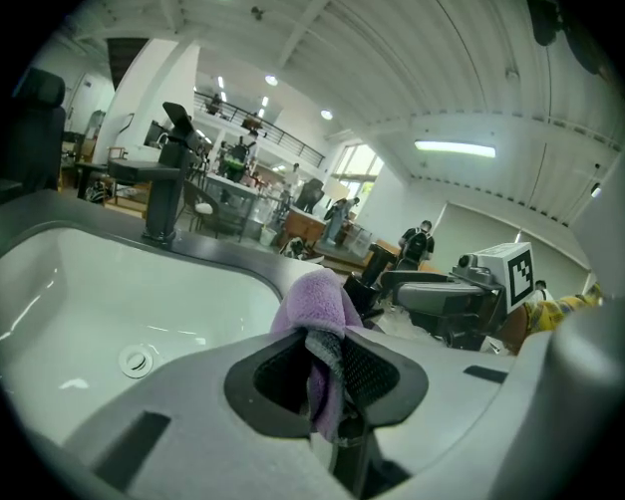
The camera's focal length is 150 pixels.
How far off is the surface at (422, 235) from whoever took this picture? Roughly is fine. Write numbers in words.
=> Two hundred five centimetres
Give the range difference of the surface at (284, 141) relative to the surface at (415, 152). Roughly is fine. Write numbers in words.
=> Three hundred seventy centimetres
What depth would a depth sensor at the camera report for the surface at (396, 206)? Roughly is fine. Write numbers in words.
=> Three hundred eighty-one centimetres
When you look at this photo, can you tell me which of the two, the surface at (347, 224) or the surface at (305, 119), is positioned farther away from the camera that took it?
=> The surface at (305, 119)
